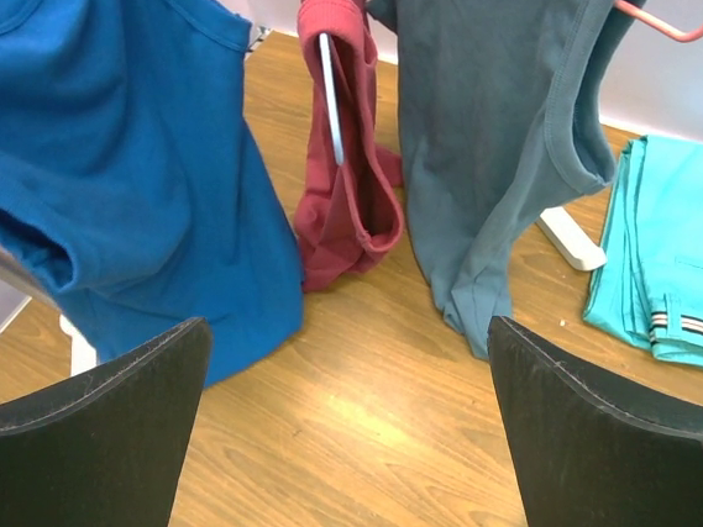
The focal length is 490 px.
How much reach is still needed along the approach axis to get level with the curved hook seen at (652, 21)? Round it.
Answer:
Projected onto the approach axis, the distance from the fingertips to the curved hook seen at (652, 21) comes to 7in.
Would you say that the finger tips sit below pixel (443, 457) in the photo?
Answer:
No.
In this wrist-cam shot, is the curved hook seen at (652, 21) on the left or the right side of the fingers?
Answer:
To grasp the curved hook seen at (652, 21), the jaws have to slide right.
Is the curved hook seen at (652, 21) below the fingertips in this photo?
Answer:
No.
